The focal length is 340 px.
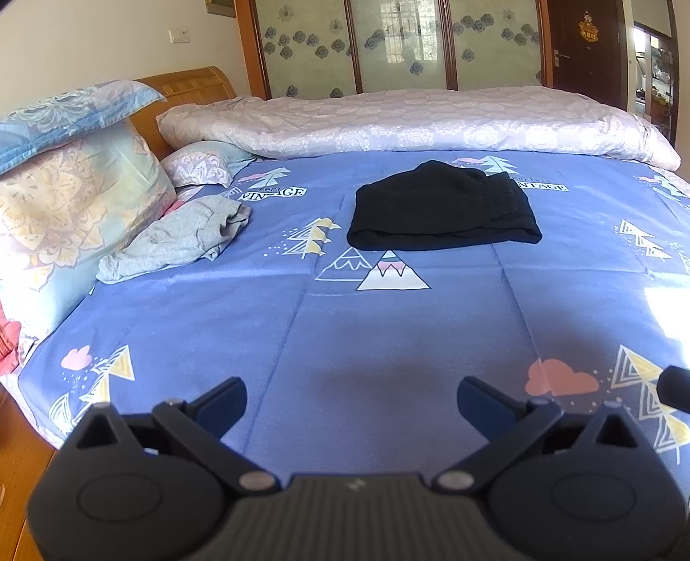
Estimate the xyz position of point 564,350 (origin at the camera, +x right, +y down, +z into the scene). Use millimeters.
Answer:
(212, 64, 270)

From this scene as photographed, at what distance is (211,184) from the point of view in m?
0.895

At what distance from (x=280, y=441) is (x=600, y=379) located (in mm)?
287

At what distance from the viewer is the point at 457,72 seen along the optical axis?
1.834 metres

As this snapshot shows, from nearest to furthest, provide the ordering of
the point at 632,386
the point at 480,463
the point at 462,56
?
the point at 480,463, the point at 632,386, the point at 462,56

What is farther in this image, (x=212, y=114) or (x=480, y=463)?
(x=212, y=114)

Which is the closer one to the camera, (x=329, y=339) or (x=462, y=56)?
(x=329, y=339)

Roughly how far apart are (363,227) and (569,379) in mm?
325

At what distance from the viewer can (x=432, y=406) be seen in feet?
0.828

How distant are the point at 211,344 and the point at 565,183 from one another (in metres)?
0.753

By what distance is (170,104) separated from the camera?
1.160 metres

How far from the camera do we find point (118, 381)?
1.023 feet

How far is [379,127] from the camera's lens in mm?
915

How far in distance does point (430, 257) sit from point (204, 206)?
16.76 inches

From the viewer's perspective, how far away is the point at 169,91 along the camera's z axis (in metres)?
1.172

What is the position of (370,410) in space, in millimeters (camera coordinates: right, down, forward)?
(21, 105, 259)

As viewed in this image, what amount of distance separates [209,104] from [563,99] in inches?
63.86

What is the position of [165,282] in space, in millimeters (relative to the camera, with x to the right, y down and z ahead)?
(-288, 0, 486)

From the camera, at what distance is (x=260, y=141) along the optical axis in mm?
1005

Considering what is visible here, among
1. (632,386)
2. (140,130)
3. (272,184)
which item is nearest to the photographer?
(632,386)

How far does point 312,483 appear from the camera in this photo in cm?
5.6

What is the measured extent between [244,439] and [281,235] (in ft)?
1.221

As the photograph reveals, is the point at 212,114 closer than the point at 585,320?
No
